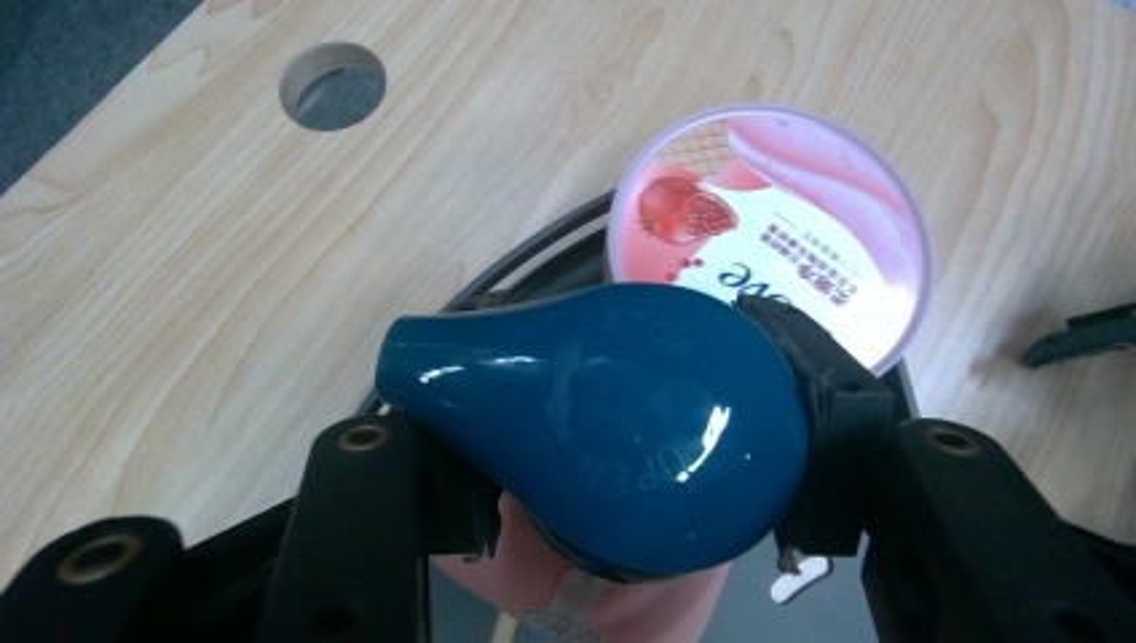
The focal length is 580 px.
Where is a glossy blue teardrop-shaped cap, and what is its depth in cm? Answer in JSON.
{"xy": [604, 413], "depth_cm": 7.4}
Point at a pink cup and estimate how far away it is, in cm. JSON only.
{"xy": [789, 229], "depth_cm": 17.2}
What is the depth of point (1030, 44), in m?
0.283
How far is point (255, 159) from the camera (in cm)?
26.1
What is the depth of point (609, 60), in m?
0.277
